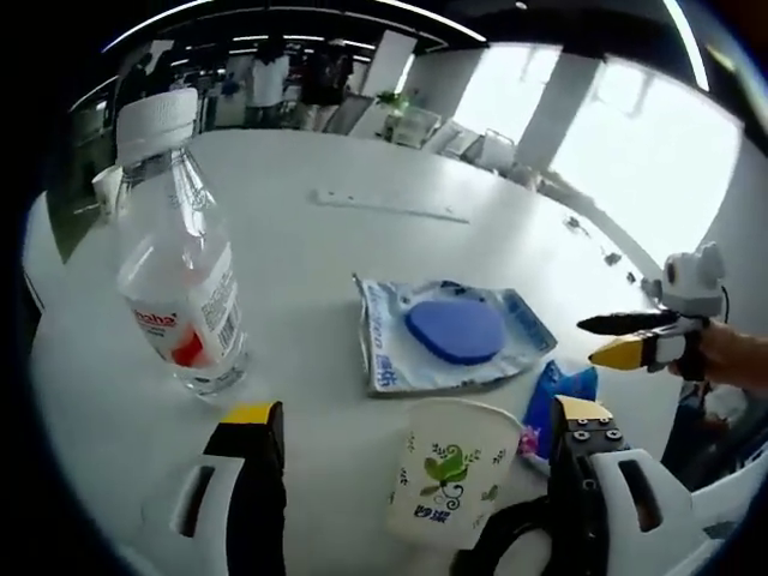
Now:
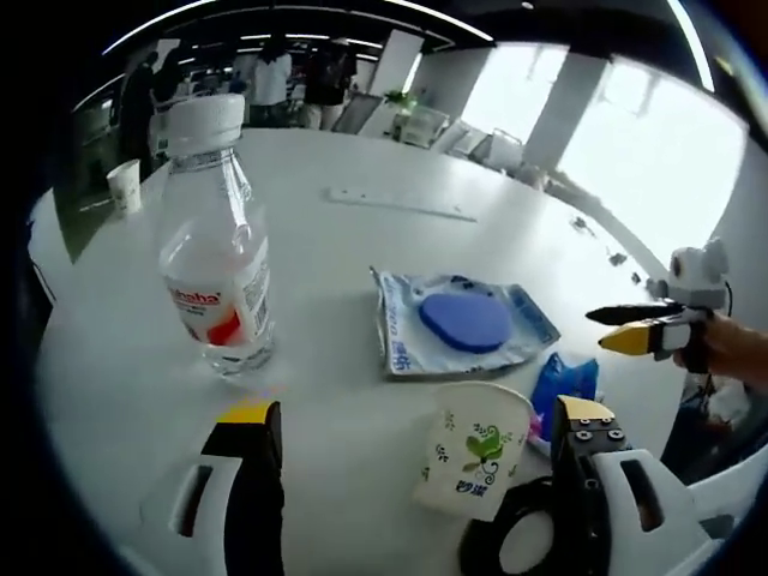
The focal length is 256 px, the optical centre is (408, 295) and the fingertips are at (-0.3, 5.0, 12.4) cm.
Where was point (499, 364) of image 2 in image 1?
[492, 376]
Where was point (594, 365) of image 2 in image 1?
[593, 372]
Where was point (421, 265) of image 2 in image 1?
[411, 270]
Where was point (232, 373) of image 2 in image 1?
[206, 393]
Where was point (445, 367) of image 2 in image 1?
[434, 382]
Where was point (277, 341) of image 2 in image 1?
[254, 356]
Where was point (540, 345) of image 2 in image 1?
[537, 353]
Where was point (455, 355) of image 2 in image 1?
[444, 368]
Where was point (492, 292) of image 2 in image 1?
[484, 297]
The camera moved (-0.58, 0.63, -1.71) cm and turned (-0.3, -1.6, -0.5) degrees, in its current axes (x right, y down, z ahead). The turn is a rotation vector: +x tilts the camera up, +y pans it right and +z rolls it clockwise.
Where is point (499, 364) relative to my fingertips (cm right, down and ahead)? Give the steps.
Same point in image 1: (492, 376)
Lens distortion: too large to triangulate
Depth by eye ≈ 22.6 cm
Right of the camera ≈ 8.7 cm
Down from the camera ≈ 6.5 cm
Offset = (right, down, depth) - fingertips = (8.7, 6.5, 22.6) - (-0.3, 5.0, 12.4) = (9.0, 1.5, 10.2) cm
Is that point where the fingertips would close? no
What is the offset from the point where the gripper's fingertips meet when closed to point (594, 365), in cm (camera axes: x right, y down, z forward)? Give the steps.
Same point in image 1: (593, 372)
Lens distortion: too large to triangulate
Depth by eye ≈ 22.0 cm
Right of the camera ≈ 20.6 cm
Down from the camera ≈ 7.7 cm
Offset = (right, down, depth) - fingertips = (20.6, 7.7, 22.0) - (-0.3, 5.0, 12.4) = (20.9, 2.7, 9.6) cm
Is that point where the fingertips would close? no
